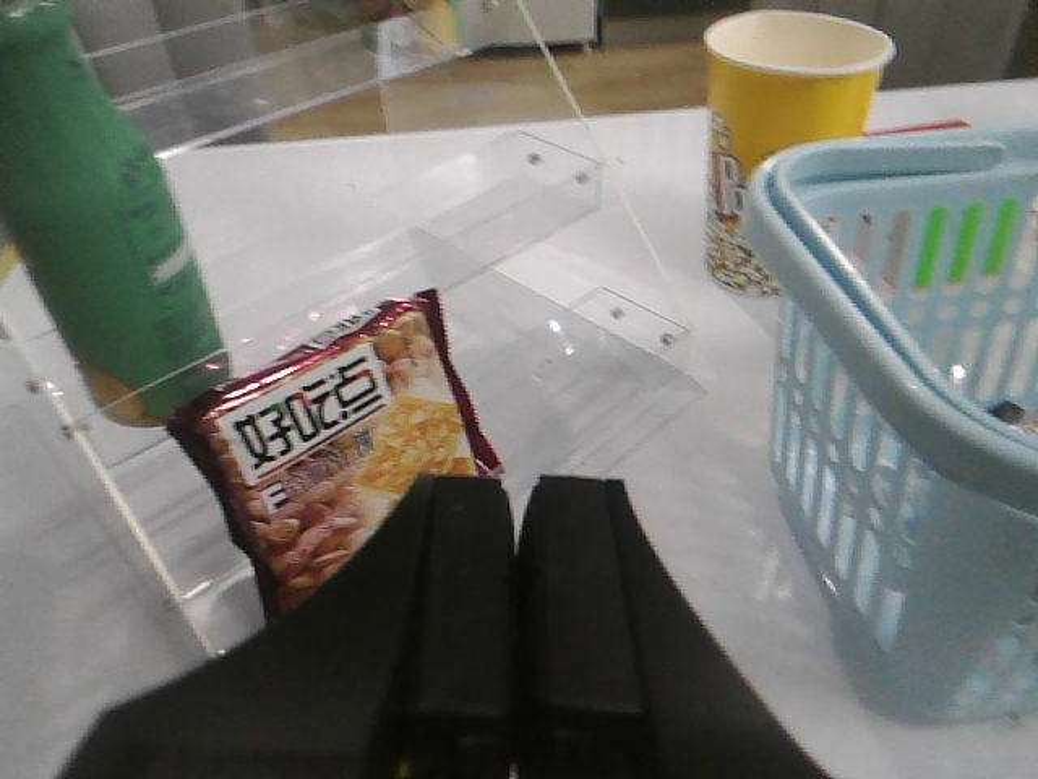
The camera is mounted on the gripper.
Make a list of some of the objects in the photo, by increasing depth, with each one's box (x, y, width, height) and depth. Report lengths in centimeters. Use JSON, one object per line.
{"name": "green can", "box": [0, 0, 229, 425], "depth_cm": 30.7}
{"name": "red snack bag", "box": [169, 291, 331, 327], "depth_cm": 36.8}
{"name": "light blue plastic basket", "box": [744, 128, 294, 591], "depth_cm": 41.9}
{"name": "yellow paper cup", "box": [704, 10, 191, 285], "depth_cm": 50.2}

